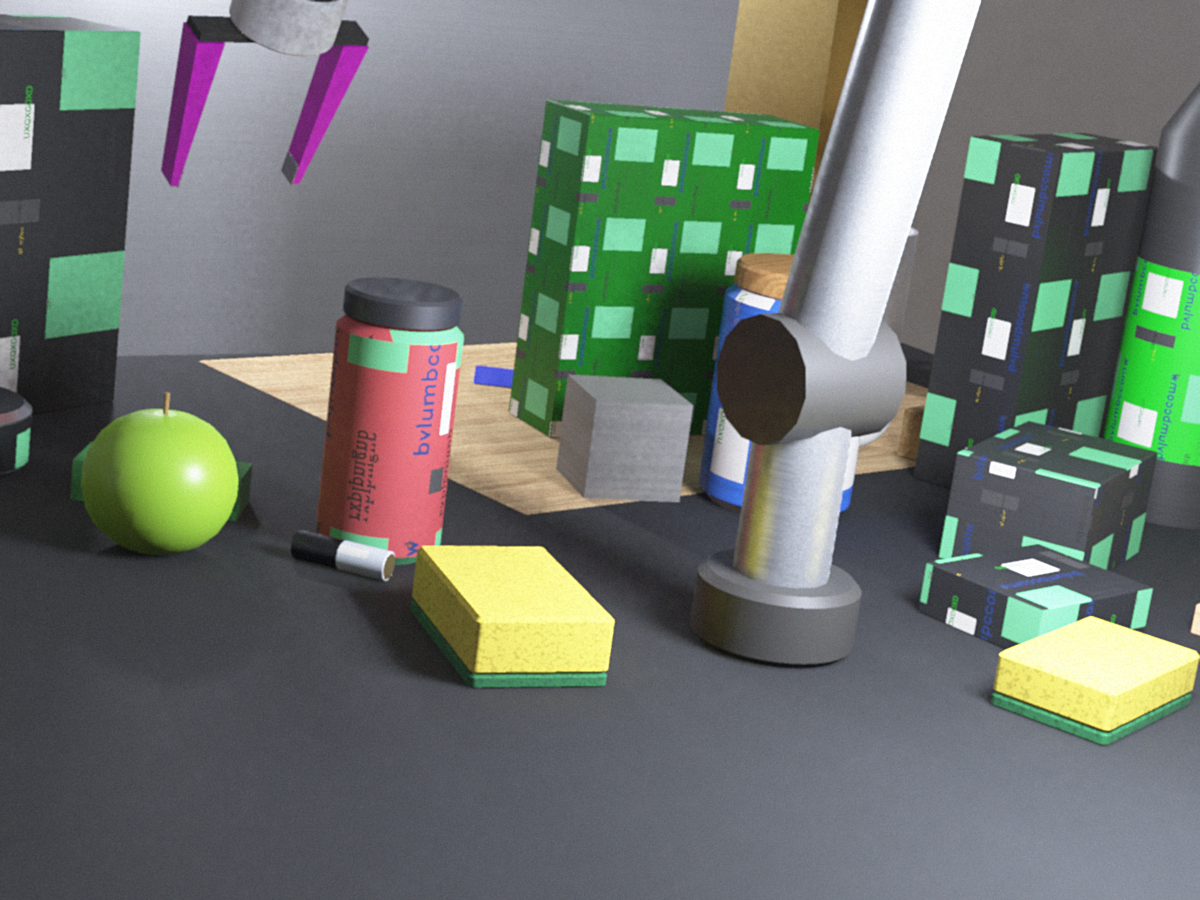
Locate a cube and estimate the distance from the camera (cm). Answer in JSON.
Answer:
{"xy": [623, 438], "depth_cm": 125.2}

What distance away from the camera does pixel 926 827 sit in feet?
2.859

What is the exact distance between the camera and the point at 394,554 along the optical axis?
42.96 inches

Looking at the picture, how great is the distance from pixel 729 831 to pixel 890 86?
1.075ft

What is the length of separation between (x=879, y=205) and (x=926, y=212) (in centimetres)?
289.2

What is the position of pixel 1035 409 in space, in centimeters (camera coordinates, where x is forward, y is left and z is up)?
(136.5, -26.7, 2.5)

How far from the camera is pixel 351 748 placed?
0.874m

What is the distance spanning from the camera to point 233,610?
1008 mm

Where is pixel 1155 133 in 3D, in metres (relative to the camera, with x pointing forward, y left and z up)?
(3.808, -0.950, 0.541)

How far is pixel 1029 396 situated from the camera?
1354 mm

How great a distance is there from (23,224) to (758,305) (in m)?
0.410

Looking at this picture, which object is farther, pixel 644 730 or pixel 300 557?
pixel 300 557

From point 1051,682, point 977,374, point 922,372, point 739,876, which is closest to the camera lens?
point 739,876

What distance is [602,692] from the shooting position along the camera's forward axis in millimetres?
968

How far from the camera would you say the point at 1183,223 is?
1.326 metres

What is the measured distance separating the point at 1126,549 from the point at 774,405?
355 mm

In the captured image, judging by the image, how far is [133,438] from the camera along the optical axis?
1039 millimetres

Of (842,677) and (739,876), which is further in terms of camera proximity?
(842,677)
